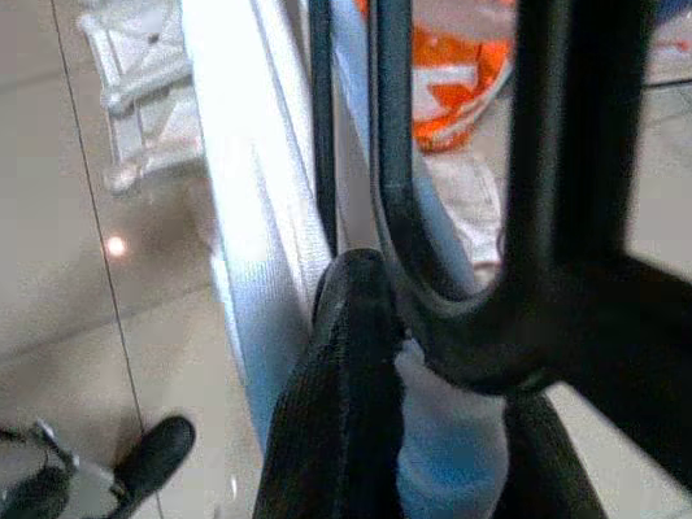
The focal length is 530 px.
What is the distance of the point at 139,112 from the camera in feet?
3.197

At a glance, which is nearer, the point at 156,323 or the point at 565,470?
the point at 565,470

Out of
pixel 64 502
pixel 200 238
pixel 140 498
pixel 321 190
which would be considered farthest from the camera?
pixel 200 238

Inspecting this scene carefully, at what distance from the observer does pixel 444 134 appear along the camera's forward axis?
2.693ft

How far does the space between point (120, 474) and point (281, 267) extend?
74.0cm

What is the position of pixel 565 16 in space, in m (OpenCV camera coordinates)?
(0.021, -0.023, 0.048)

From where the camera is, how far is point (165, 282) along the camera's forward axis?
0.855 metres

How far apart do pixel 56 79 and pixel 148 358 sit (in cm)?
63.2

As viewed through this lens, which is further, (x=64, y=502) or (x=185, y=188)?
(x=185, y=188)

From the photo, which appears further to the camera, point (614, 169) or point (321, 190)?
point (321, 190)

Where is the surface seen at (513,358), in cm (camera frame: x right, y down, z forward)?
(1.9, 1.1, 5.9)

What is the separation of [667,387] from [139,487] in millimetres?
787

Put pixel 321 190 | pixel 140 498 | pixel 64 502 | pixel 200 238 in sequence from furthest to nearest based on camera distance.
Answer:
1. pixel 200 238
2. pixel 140 498
3. pixel 64 502
4. pixel 321 190

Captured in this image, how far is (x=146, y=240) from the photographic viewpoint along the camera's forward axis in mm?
887

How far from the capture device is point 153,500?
0.730 m

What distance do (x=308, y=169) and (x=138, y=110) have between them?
3.225ft

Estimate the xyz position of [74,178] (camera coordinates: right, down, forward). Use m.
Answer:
(-0.493, -0.148, 0.942)

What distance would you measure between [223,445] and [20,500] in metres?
0.324

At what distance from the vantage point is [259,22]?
5.05 inches

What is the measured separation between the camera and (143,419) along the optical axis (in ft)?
2.532

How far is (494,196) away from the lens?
862mm

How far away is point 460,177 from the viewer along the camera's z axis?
86.2 centimetres

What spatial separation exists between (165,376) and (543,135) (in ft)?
2.681
